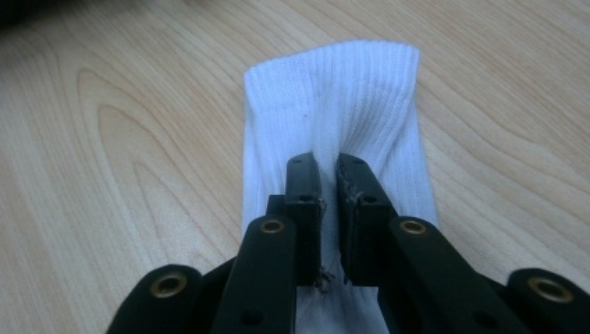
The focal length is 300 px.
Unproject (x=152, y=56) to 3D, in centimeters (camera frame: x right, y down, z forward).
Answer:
(-7.2, -5.6, 15.4)

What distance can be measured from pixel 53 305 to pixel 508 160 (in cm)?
18.1

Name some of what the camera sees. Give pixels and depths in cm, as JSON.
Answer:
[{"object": "white ribbed sock", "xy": [334, 91], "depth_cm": 11.2}]

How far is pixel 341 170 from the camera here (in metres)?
0.092

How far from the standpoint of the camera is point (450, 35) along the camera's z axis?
14.3 centimetres

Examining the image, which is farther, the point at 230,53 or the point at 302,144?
the point at 230,53

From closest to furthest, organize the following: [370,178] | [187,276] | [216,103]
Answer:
[187,276], [370,178], [216,103]

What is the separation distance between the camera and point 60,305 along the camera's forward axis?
11.1 cm

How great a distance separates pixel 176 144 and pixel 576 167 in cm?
16.0

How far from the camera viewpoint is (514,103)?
12.6 centimetres

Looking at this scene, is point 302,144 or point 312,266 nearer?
point 312,266

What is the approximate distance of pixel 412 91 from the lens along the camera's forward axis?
0.356 ft

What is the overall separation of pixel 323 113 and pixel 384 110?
21 millimetres

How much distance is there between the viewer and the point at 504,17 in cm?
14.4

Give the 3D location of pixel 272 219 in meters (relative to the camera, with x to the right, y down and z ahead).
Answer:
(-0.005, 0.013, 0.074)

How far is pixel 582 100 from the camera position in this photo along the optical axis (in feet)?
0.408

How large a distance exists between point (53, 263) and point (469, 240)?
0.157m

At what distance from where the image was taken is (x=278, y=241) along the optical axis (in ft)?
0.217
